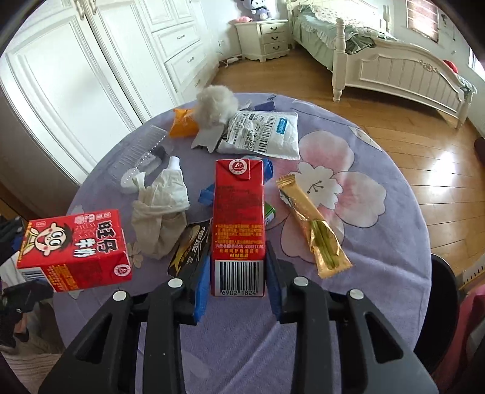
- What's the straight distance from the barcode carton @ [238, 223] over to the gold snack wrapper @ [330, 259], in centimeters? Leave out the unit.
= 8.8
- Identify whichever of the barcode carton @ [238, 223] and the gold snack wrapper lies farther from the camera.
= gold snack wrapper
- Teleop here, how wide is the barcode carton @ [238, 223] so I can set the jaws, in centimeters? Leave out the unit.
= 2.9
